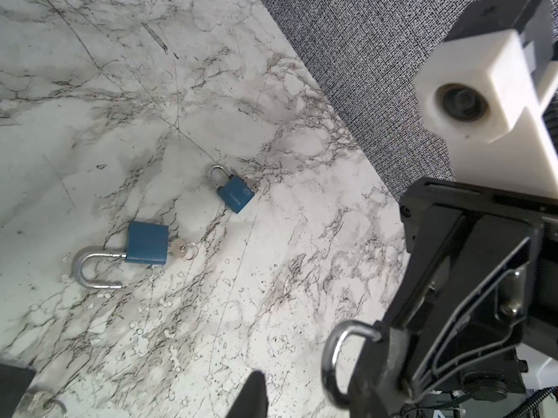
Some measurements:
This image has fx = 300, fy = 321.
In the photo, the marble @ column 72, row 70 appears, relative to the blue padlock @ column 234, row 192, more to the left.
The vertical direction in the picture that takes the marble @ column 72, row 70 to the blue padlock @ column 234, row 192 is down.
